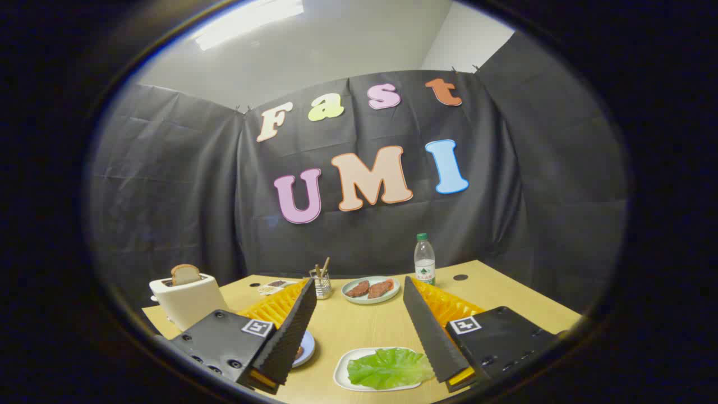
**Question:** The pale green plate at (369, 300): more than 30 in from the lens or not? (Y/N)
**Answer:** N.

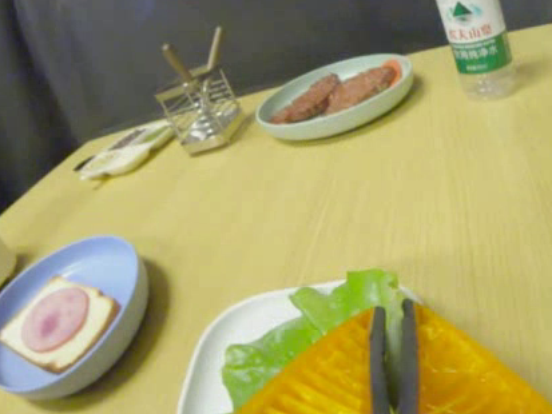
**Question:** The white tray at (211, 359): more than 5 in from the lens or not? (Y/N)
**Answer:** Y.

